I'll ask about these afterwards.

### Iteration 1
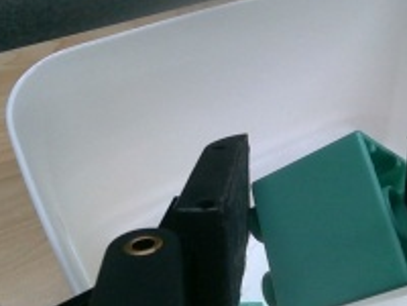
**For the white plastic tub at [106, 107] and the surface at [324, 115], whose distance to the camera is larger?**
The surface at [324, 115]

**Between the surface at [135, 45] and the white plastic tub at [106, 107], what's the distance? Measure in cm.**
3.6 centimeters

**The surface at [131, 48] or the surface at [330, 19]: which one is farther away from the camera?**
The surface at [330, 19]

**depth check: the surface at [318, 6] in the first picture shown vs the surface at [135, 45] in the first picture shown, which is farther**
The surface at [318, 6] in the first picture shown


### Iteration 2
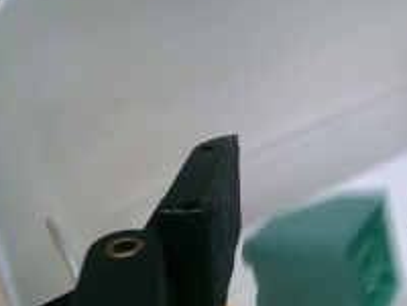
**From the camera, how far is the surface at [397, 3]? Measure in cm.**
21.7 centimeters


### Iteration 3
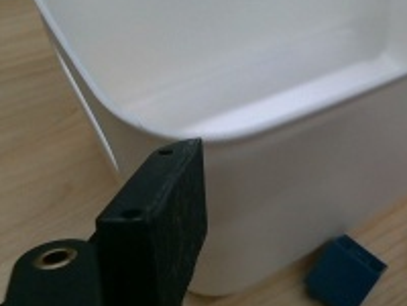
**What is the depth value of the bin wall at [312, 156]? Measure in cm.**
15.2 centimeters

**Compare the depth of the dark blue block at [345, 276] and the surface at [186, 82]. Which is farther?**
The surface at [186, 82]

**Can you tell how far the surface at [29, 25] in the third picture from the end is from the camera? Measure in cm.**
140.2 centimeters

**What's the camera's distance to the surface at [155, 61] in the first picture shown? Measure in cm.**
22.8 centimeters

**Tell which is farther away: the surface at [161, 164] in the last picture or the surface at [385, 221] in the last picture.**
The surface at [385, 221] in the last picture

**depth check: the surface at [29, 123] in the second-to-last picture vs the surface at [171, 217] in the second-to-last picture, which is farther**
The surface at [29, 123] in the second-to-last picture

